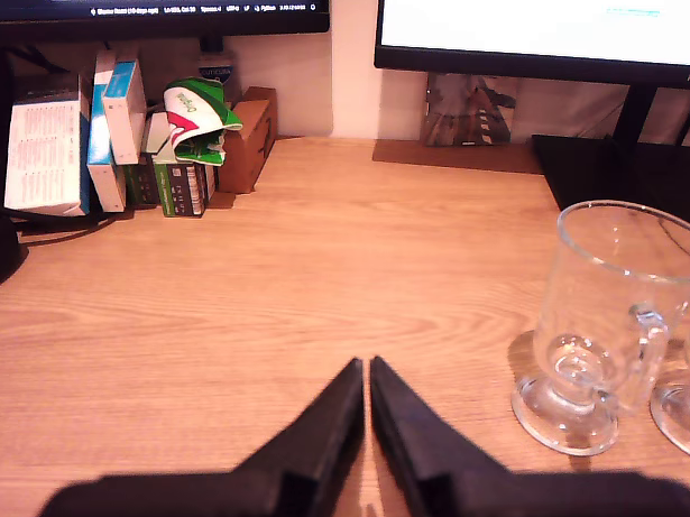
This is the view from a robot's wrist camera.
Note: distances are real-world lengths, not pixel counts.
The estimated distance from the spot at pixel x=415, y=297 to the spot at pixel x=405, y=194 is 16.1 cm.
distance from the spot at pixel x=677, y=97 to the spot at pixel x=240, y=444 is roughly 60.4 cm
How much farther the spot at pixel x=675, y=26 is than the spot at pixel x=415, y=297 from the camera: 5.9 cm.
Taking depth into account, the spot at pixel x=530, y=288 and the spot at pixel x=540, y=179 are 20.2 cm apart.
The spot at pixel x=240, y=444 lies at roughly 24.6 cm from the camera.
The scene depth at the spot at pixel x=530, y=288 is 36.2 cm.
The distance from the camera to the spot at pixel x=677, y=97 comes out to 57.4 cm.
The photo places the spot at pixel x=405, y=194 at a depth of 48.4 cm.
